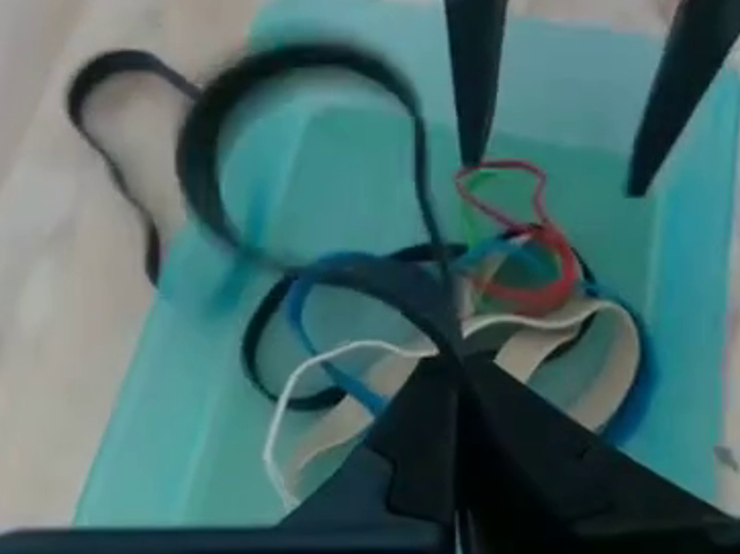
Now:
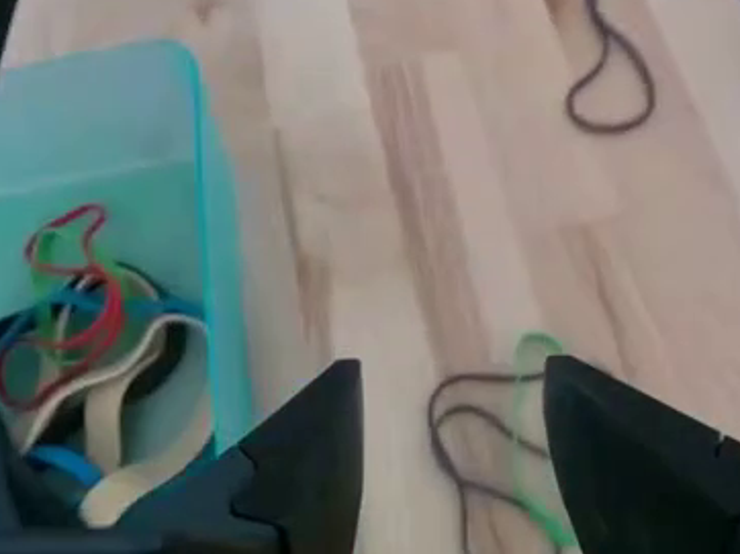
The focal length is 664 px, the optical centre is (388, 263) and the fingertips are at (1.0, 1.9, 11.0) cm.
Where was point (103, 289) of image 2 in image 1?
[548, 253]
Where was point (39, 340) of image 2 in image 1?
[471, 275]
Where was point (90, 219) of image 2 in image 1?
[533, 180]
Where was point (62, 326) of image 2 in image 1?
[493, 270]
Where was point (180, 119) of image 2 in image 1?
[629, 115]
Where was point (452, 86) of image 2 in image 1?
out of view
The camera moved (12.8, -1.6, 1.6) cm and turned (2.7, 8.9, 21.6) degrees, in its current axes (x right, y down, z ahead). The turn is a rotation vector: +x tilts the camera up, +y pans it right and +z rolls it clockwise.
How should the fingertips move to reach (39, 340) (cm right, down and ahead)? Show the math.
In image 1: (471, 275)
Lens distortion: small
With the camera's turn undone = (471, 275) rotated by (-2.7, -8.9, -21.6) degrees = (374, 293)
Parallax in x = 374 - 39 = 335 px
Pixels from centre = 374 - 388 = -14 px
Depth = (focal length * move right - pixels from centre * move ahead) / parallax = (664 * 12.8 - (-14) * 1.6) / 335 = (8499.2 - (-22.4)) / 335 = 8521.6 / 335 = 25.4 cm
Right of the camera = (x - centre x) * depth / focal length = (39 - 388) * 25.4 / 664 = -13.4 cm
Down from the camera = (y - centre y) * depth / focal length = (340 - 263) * 25.4 / 664 = 2.9 cm
From the fingertips = (right, down, depth) - fingertips = (-13.4, 2.9, 25.4) - (1.0, 1.9, 11.0) = (-14.4, 1.0, 14.4) cm
If I closed now, would that point be between the fingertips? no
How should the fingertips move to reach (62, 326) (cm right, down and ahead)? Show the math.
In image 1: (493, 270)
Lens distortion: small
With the camera's turn undone = (493, 270) rotated by (-2.7, -8.9, -21.6) degrees = (392, 281)
Parallax in x = 392 - 62 = 330 px
Pixels from centre = 392 - 388 = 4 px
Depth = (focal length * move right - pixels from centre * move ahead) / parallax = (664 * 12.8 - 4 * 1.6) / 330 = (8499.2 - 6.4) / 330 = 8492.8 / 330 = 25.7 cm
Right of the camera = (x - centre x) * depth / focal length = (62 - 388) * 25.7 / 664 = -12.6 cm
Down from the camera = (y - centre y) * depth / focal length = (326 - 263) * 25.7 / 664 = 2.4 cm
From the fingertips = (right, down, depth) - fingertips = (-12.6, 2.4, 25.7) - (1.0, 1.9, 11.0) = (-13.6, 0.5, 14.7) cm
If I closed now, would that point be between the fingertips? no
